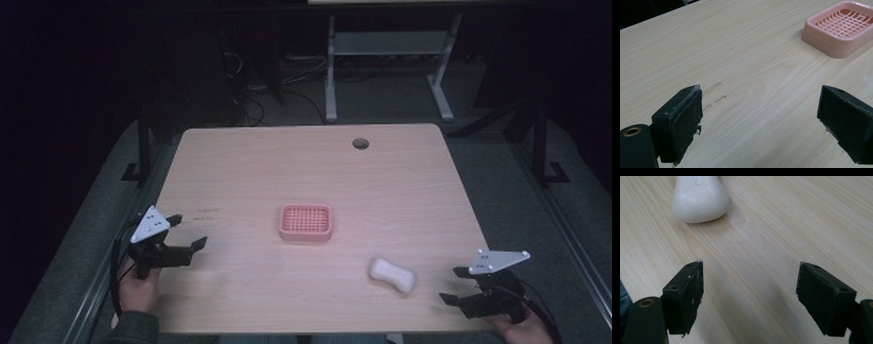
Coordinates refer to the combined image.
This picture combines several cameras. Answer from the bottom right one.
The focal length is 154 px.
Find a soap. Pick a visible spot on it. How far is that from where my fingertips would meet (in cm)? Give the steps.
Where the fingertips would meet: at (747, 268), depth ≈ 11.2 cm
Soap: at (700, 196), depth ≈ 12.5 cm
Forward = object depth − fingertip depth = 12.5 − 11.2 = 1.3 cm
Right of the fingertips ≈ -3.8 cm
Down from the fingertips ≈ -5.8 cm
Straight-line distance = √(forward² + right² + down²) = √(1.3² + (-3.8)² + (-5.8)²) = 7.1 cm
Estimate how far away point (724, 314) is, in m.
0.12
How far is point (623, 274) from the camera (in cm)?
13.6
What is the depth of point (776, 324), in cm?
12.0
